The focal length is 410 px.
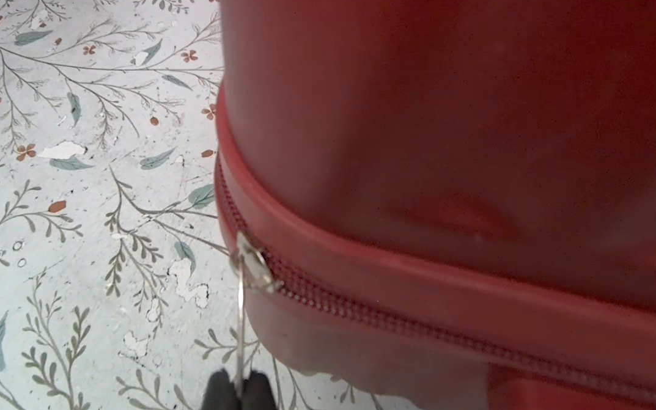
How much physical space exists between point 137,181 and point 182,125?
5.2cm

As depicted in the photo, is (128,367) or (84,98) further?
(84,98)

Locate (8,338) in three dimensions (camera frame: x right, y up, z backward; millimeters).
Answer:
(-171, -68, -194)

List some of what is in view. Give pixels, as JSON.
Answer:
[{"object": "slider", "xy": [254, 267]}, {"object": "zipper track", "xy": [387, 321]}]

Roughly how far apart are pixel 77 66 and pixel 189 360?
9.59 inches

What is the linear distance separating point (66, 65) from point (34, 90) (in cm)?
3.3

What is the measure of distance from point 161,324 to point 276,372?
6.4 cm

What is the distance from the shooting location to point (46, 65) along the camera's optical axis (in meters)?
0.296

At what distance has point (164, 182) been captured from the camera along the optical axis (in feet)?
0.835

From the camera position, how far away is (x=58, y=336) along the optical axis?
0.200 metres

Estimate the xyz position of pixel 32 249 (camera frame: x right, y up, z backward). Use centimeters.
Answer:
(-17.8, -2.6, -22.0)

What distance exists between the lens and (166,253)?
9.09 inches

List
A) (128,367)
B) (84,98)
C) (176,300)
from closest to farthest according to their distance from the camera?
(128,367), (176,300), (84,98)

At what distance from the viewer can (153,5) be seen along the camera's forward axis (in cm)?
34.6

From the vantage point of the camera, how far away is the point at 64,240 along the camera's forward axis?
0.225m

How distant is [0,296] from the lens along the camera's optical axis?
0.669 feet

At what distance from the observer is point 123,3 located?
344 mm

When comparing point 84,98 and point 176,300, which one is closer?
point 176,300
